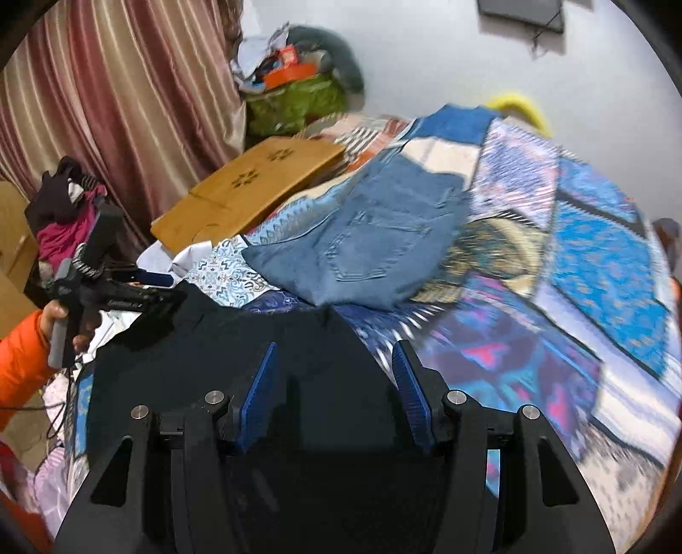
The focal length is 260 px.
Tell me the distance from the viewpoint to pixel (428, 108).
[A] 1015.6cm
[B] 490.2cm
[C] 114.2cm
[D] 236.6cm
C
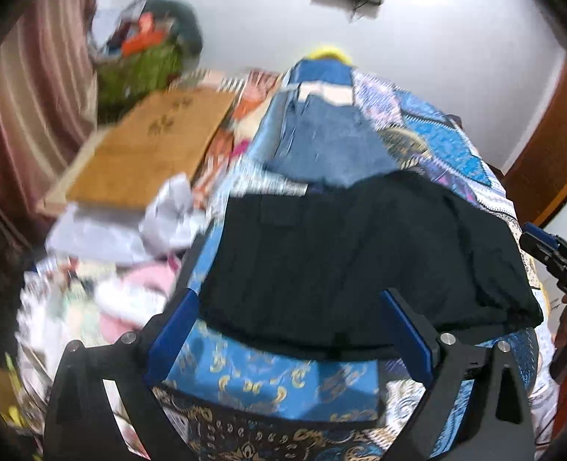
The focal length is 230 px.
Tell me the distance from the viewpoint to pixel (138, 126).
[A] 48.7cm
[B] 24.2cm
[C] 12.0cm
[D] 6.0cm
A
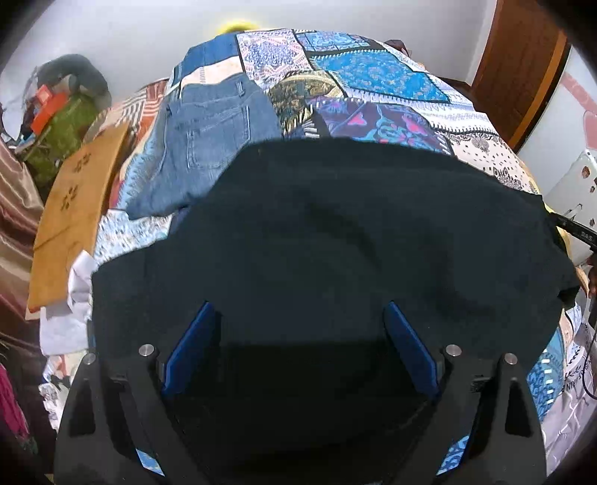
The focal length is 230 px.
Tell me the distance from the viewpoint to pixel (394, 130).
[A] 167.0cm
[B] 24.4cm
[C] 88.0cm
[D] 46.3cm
B
